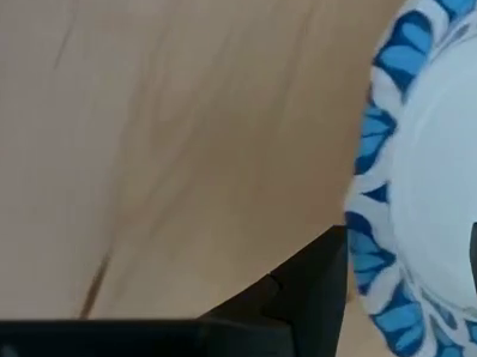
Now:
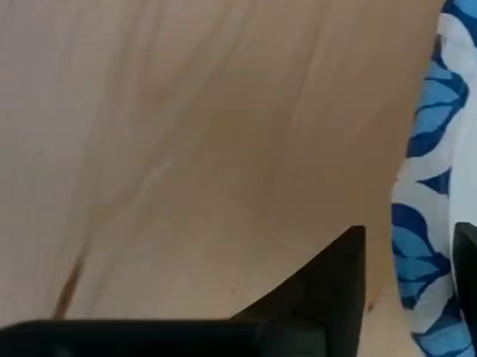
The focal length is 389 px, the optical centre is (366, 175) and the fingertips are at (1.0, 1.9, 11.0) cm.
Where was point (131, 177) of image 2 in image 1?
[144, 195]
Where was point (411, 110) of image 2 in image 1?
[357, 137]
